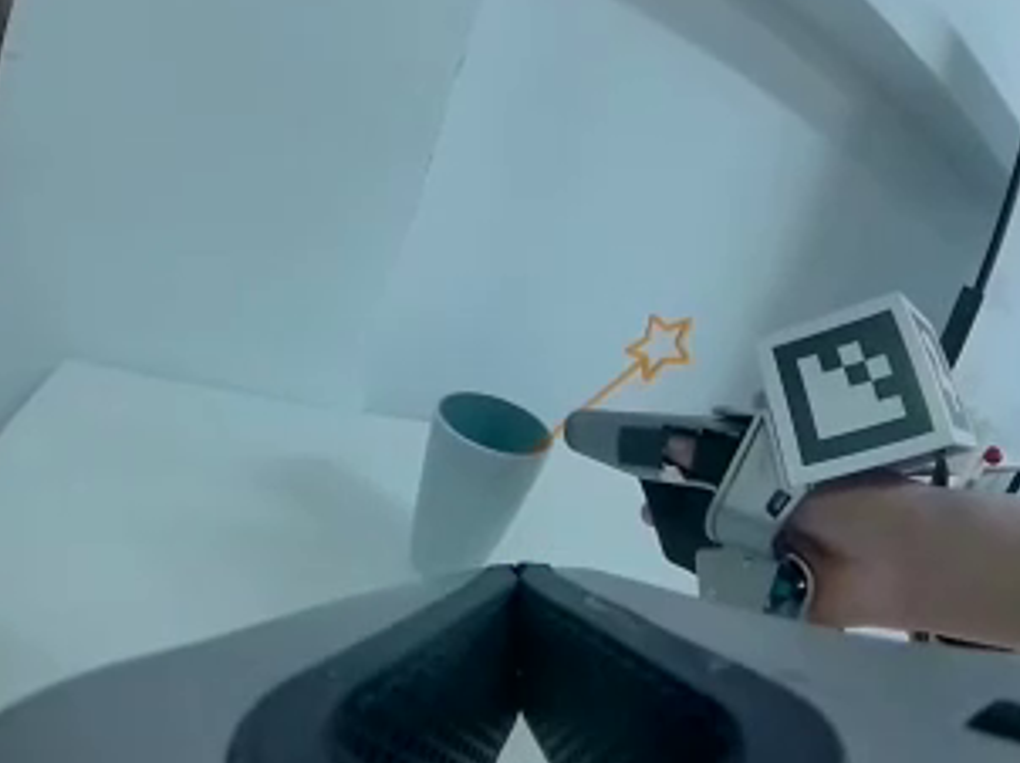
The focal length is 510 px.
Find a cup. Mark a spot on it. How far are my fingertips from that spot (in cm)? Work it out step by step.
Where the fingertips would meet: at (540, 558), depth ≈ 11.0 cm
Cup: at (477, 484), depth ≈ 30.1 cm
Ahead = object depth - fingertip depth = 30.1 - 11.0 = 19.1 cm
Right of the fingertips ≈ -2.5 cm
Down from the fingertips ≈ 4.4 cm
Total distance = √(ahead² + right² + down²) = √(19.1² + (-2.5)² + 4.4²) = 19.8 cm
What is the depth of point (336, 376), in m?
0.492
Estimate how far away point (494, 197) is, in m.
0.669
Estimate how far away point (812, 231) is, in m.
0.874
